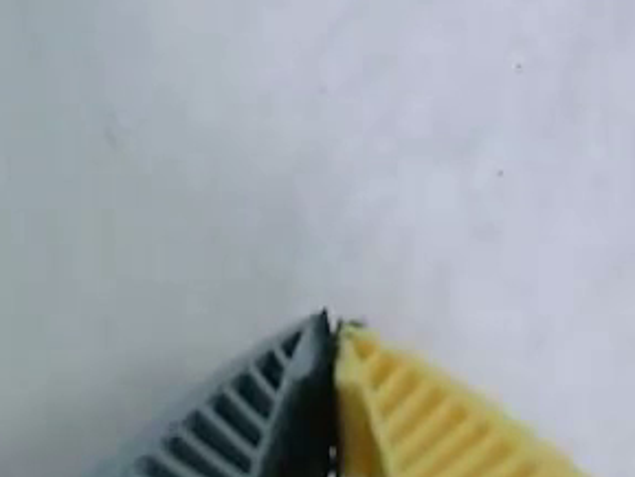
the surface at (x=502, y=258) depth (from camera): 151 mm.
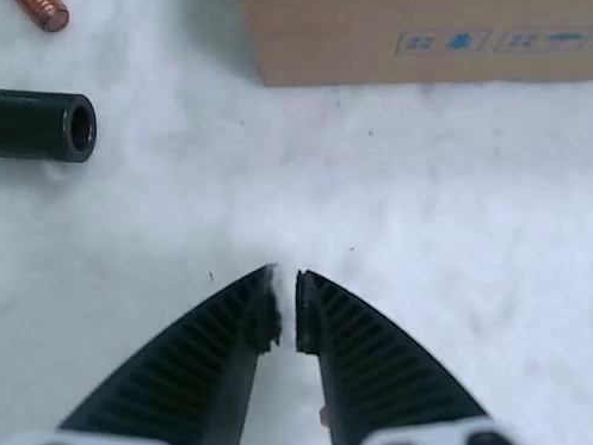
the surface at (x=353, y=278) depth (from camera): 157 mm.
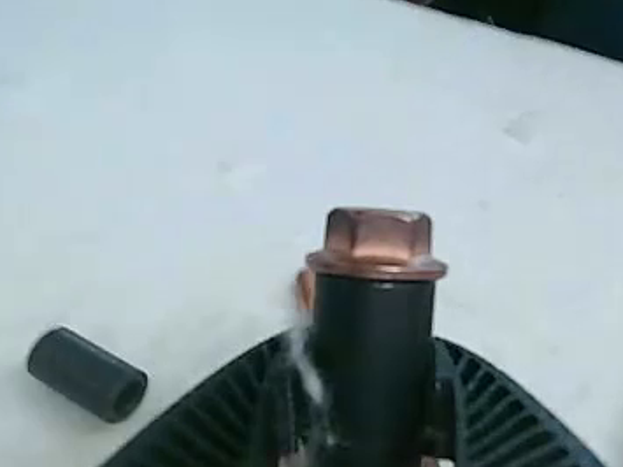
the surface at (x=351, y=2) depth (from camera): 597 mm.
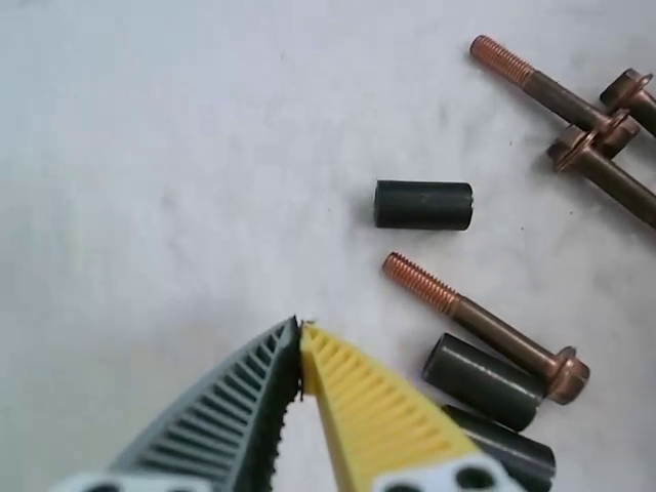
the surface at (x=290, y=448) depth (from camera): 152 mm.
